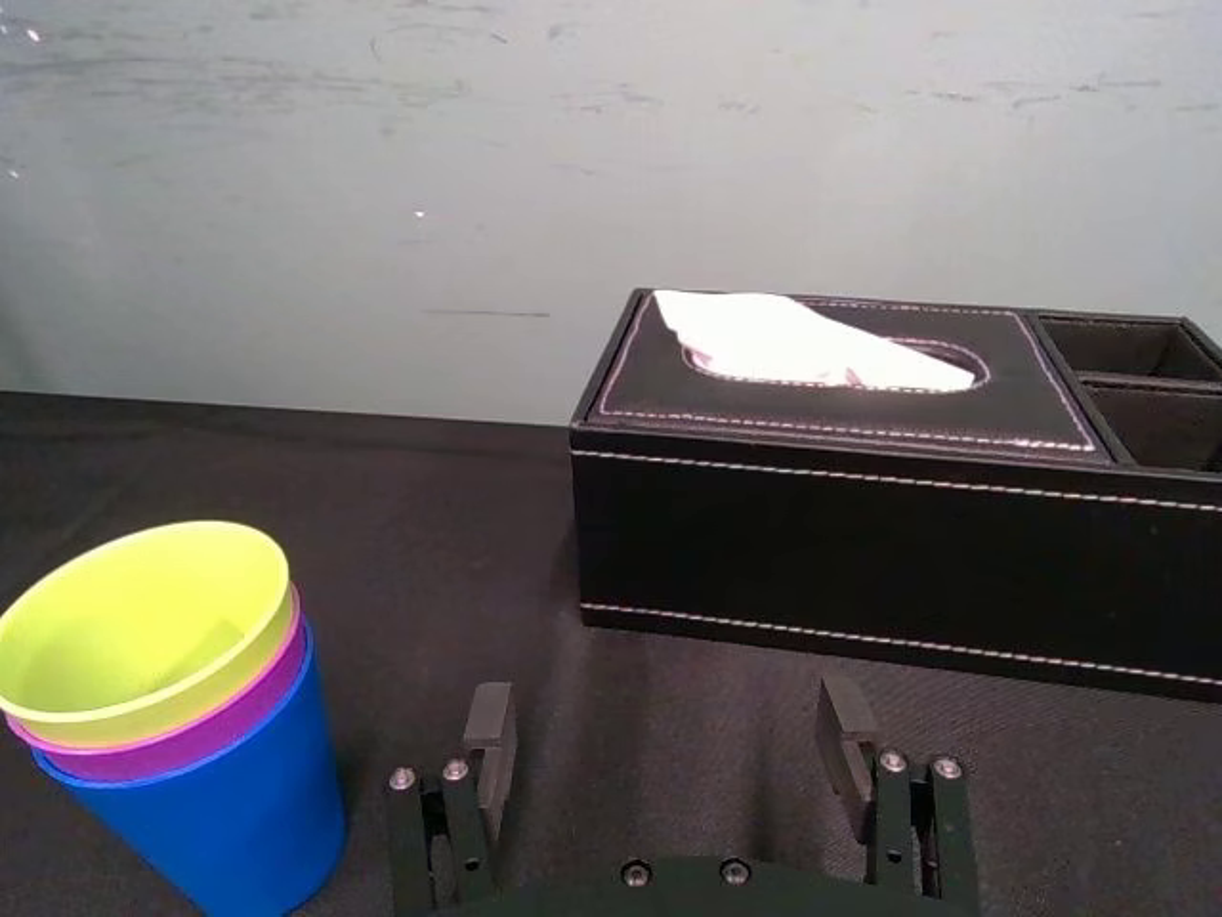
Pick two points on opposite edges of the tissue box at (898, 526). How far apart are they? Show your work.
Real span: about 15.0 cm
Opposite edges: (890, 658), (912, 303)
Span in pixels = sqrt((912 - 890)^2 + (658 - 303)^2) = 356 px
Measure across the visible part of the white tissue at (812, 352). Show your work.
Real span: about 2.7 cm
Opposite edges: (811, 382), (815, 313)
Span in pixels = sqrt((815 - 811)^2 + (382 - 313)^2) = 69 px
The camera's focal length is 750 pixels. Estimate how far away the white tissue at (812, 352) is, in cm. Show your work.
Distance from the camera = focal length * real span / span in pixels = 750 * 2.7 / 69 = 29.3 cm
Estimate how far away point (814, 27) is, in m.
0.51
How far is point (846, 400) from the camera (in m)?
0.26
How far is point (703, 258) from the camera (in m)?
0.62
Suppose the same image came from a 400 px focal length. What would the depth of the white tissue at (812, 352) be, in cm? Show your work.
Distance from the camera = focal length * real span / span in pixels = 400 * 2.7 / 69 = 15.7 cm
